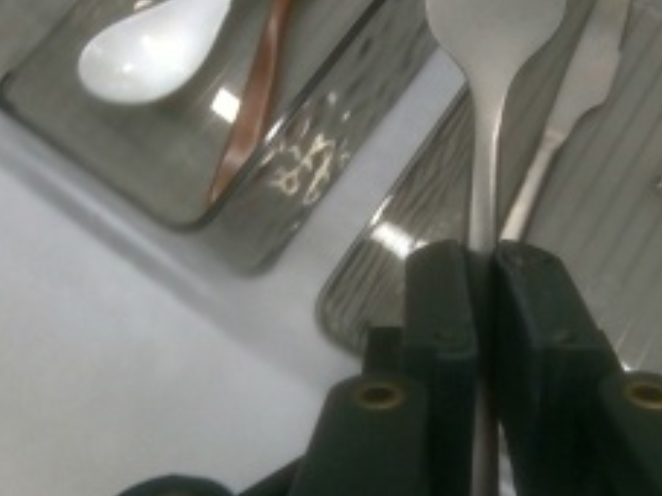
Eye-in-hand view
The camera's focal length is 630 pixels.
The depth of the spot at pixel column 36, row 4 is 0.291 metres.
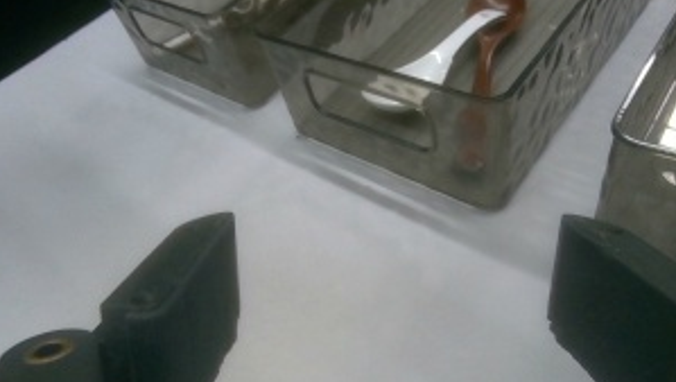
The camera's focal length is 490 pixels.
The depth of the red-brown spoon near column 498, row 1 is 0.347 metres.
